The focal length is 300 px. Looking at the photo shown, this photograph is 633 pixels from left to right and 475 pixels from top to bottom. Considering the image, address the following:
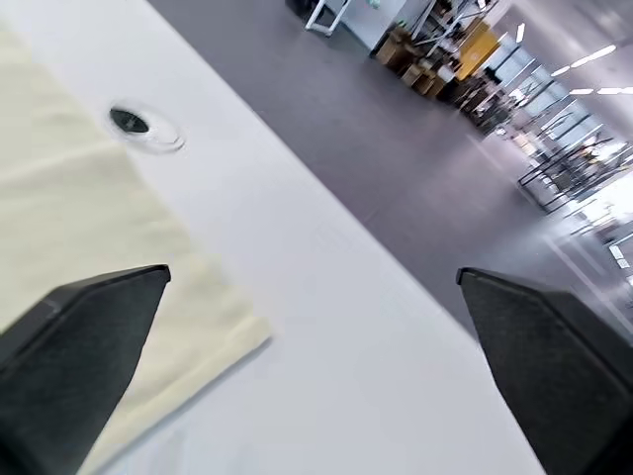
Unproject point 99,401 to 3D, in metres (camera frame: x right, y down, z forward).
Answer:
(-0.049, 0.033, 0.067)

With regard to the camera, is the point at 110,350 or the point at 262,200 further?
the point at 262,200

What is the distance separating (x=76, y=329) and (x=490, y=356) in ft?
0.33

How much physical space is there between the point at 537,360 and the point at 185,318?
0.16m

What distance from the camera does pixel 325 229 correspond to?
290mm

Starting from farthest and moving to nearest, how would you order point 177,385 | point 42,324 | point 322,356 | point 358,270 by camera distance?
point 358,270
point 322,356
point 177,385
point 42,324

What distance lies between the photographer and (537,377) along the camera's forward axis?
6.4 cm

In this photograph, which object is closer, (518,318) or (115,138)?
(518,318)

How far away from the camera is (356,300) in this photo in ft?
0.83

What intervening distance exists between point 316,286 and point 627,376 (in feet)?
0.65

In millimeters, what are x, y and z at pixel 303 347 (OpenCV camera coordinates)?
(-9, 62, 199)

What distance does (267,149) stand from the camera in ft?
1.02

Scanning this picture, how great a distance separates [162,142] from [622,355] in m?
0.28

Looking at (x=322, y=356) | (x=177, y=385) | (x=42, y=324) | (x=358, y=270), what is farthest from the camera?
(x=358, y=270)

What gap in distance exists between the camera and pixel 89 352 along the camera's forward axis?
0.06 meters

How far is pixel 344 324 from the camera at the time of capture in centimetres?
23.2

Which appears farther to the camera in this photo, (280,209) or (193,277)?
(280,209)

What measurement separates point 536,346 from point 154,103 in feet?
1.01

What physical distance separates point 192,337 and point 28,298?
7.3 centimetres

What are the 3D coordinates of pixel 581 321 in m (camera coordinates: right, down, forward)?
(0.051, 0.013, 0.058)

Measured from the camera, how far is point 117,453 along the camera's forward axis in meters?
0.12

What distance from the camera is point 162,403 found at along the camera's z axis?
140 mm

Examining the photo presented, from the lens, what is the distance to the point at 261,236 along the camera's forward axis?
238mm
